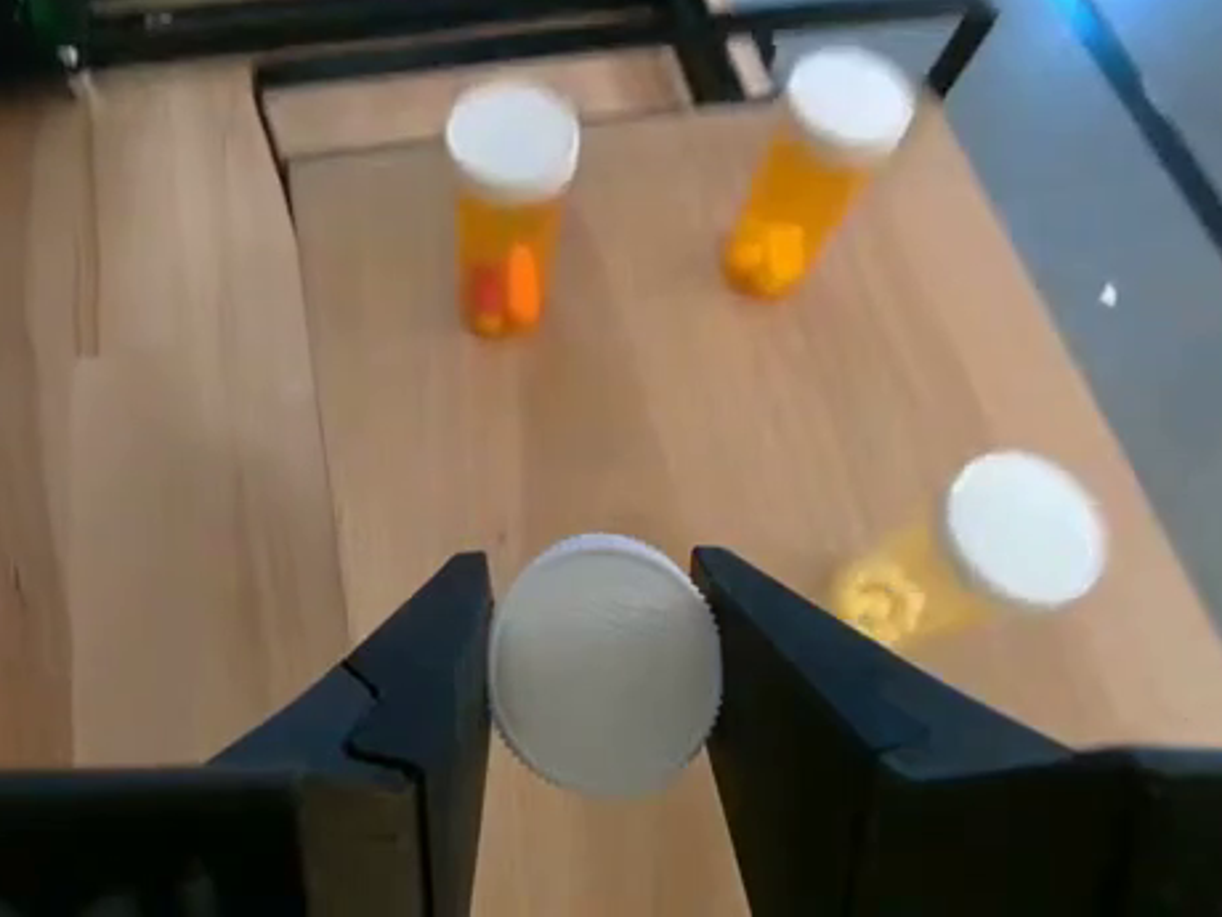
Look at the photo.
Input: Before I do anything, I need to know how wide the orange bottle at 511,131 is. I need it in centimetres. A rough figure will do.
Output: 2 cm
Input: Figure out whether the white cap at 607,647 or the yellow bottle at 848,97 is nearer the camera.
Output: the white cap
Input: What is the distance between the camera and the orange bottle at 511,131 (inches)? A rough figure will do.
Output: 7 in
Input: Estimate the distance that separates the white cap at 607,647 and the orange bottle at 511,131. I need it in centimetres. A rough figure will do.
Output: 12 cm
